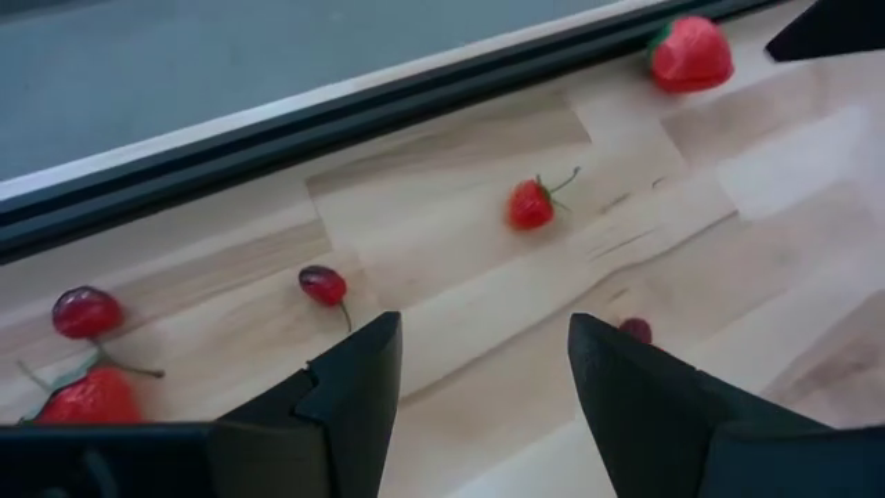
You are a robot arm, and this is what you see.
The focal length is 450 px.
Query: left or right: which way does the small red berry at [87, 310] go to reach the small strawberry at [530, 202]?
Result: right
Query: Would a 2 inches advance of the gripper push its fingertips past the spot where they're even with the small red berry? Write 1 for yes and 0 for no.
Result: 0
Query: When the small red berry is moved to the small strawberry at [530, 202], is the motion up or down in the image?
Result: up
